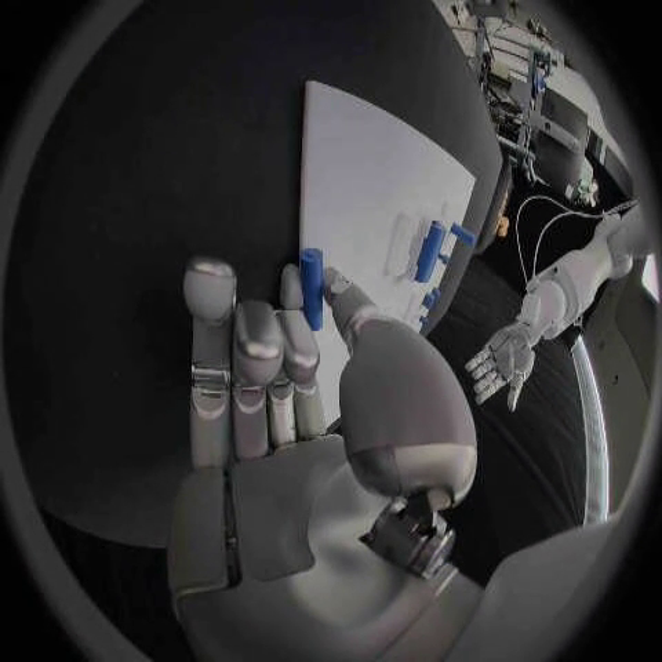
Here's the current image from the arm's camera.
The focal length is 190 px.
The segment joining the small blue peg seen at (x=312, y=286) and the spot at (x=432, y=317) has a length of 56.4 cm.
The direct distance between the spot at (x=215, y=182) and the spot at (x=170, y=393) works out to 11.5 cm.
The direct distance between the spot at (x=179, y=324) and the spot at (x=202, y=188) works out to 6.2 cm.
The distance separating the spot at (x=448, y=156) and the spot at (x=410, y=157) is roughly 9.9 cm.
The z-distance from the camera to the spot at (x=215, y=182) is 6.7 cm.
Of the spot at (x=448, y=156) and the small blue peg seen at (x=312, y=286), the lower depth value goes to the small blue peg seen at (x=312, y=286).
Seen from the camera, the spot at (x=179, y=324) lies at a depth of 8.8 cm.
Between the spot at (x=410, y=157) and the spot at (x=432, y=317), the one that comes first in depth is the spot at (x=410, y=157).
